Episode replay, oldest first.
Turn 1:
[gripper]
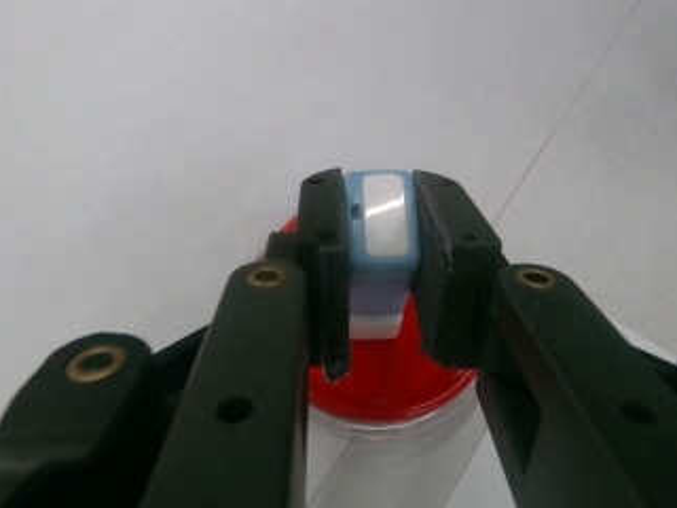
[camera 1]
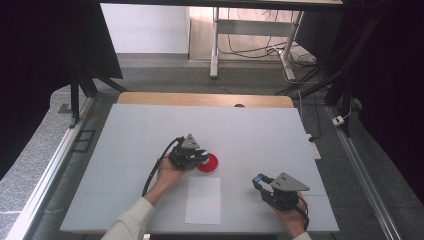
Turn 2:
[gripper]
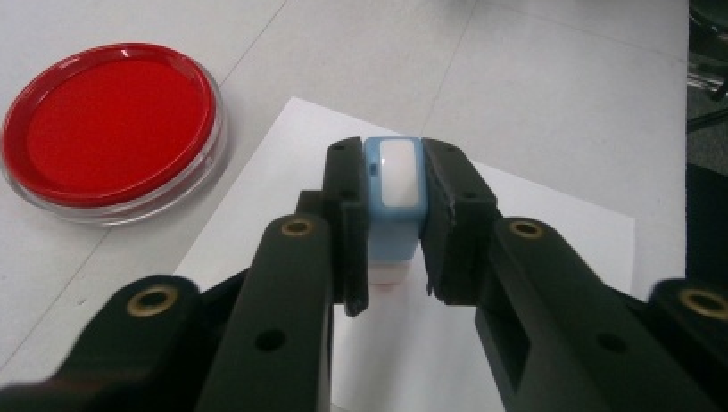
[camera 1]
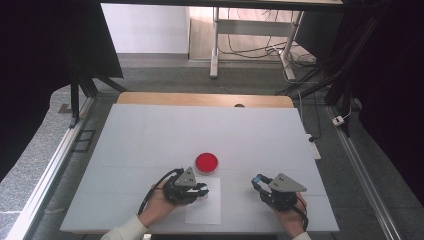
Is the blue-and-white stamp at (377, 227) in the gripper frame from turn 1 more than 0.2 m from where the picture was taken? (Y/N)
N.

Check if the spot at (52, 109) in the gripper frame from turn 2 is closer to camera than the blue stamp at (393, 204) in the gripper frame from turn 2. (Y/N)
N.

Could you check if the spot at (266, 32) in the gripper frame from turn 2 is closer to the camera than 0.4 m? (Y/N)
Y.

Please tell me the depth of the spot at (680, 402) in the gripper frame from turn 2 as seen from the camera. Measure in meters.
0.044 m.

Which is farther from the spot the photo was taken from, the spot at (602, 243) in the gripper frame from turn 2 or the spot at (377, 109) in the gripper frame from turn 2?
The spot at (377, 109) in the gripper frame from turn 2.

